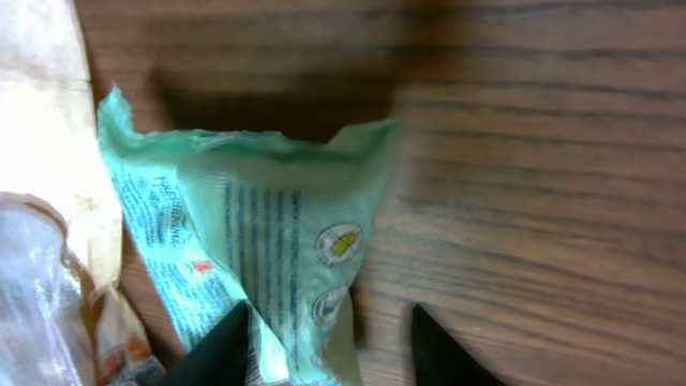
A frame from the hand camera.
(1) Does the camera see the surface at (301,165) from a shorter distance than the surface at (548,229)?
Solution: yes
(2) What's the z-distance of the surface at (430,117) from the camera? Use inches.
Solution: 4
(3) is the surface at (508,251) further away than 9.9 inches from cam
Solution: no
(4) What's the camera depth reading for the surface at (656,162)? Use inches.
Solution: 4
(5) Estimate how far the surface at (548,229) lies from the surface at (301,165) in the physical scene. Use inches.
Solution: 3
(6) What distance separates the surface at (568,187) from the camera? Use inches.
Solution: 4
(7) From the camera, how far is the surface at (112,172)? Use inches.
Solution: 3
